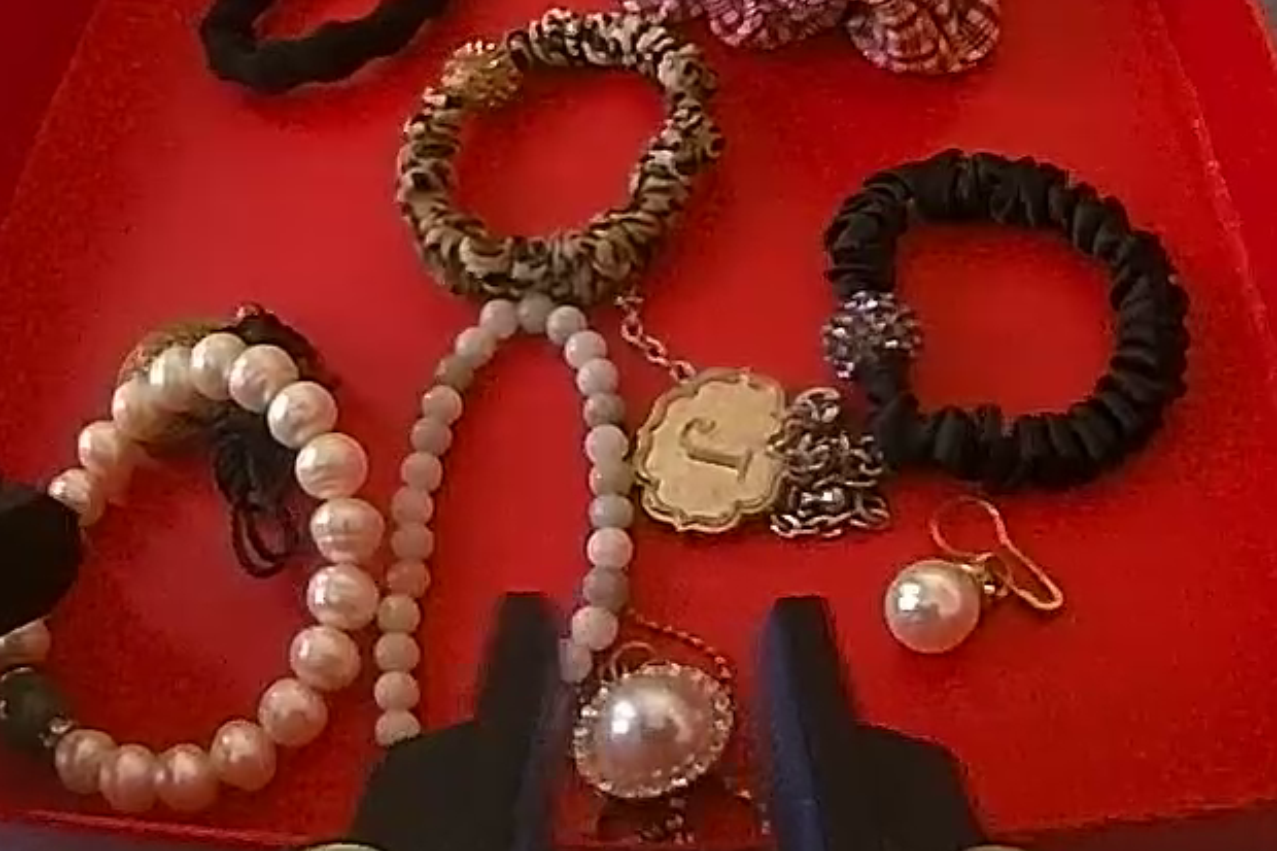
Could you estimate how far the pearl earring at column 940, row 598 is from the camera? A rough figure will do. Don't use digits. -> Fifteen centimetres.
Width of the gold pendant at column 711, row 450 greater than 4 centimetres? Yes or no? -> No.
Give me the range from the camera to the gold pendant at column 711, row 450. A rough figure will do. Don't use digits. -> Seventeen centimetres.
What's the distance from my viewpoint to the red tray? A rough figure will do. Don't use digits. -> Fourteen centimetres.
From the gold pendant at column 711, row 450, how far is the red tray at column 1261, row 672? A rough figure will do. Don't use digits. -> Eight centimetres.
